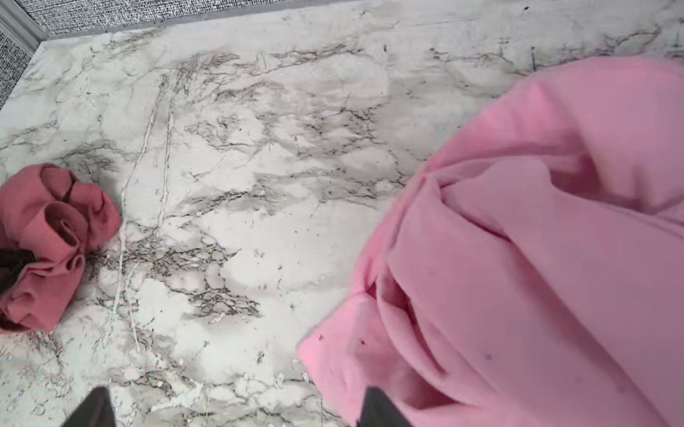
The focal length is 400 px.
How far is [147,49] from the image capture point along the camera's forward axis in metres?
0.484

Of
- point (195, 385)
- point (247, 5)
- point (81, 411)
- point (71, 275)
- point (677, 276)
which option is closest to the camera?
point (81, 411)

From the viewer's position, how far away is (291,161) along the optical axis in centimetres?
36.3

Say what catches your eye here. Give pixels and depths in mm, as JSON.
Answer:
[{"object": "bright pink cloth", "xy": [550, 273], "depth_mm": 189}]

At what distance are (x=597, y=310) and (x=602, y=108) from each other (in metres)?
0.107

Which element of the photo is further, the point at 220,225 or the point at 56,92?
the point at 56,92

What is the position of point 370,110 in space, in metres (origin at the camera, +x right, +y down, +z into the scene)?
(0.021, -0.086, 0.366)

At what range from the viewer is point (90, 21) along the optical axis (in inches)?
22.19

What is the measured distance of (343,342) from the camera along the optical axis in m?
0.278

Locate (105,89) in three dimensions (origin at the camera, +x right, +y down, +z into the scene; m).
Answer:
(-0.318, -0.157, 0.474)

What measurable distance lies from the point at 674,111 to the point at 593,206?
0.069 metres

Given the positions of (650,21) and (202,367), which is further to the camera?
(650,21)

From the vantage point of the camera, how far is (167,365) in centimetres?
31.1

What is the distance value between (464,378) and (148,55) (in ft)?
1.615

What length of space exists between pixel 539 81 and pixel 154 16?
0.506m

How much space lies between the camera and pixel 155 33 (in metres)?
0.495

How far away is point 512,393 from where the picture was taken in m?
0.193

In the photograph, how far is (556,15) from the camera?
0.363m
